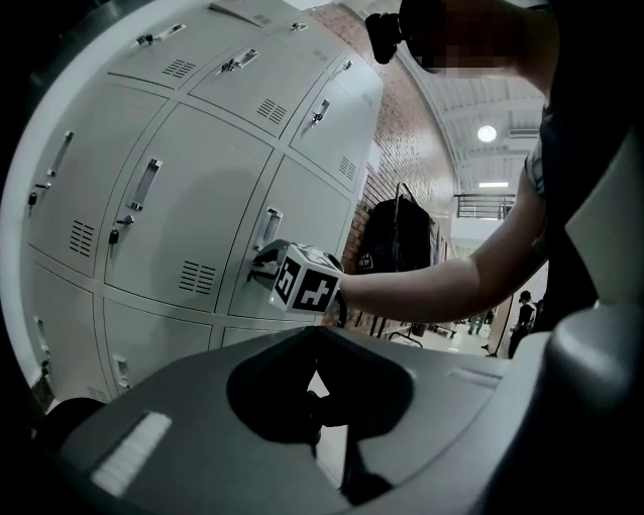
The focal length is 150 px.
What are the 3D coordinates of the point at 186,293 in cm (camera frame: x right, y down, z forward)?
(-28.1, 7.5, 25.0)

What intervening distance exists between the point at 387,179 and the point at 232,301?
5.378 feet

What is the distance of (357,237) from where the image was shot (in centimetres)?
119.4

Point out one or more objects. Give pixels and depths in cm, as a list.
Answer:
- dark bag [397,236]: 97.9 cm

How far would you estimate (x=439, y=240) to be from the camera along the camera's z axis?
1.177m

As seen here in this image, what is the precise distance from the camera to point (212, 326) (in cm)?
28.6

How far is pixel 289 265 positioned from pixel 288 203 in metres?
0.228

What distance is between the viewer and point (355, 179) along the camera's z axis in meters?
0.499

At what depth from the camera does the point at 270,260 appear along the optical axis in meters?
0.301

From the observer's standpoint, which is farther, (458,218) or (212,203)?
(458,218)

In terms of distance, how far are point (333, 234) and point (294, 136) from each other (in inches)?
12.01

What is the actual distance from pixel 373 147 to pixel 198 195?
1521 mm

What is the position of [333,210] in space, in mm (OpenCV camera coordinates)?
(36, -145, 456)

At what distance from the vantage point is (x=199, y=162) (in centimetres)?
23.2

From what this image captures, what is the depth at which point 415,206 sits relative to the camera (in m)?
1.086

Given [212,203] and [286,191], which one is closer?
[212,203]

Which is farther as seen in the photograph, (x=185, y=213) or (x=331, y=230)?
(x=331, y=230)

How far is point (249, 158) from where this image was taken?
0.293 m
